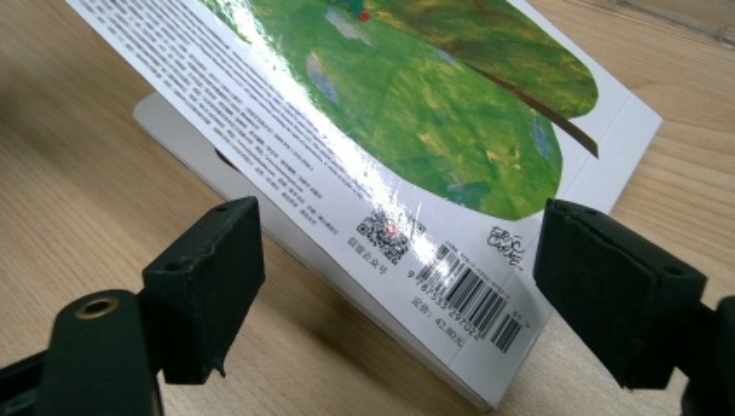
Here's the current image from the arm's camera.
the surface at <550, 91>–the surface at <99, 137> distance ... 19 centimetres
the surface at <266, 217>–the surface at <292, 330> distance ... 4 centimetres
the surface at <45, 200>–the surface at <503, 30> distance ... 19 centimetres
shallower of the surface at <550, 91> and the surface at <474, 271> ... The surface at <474, 271>
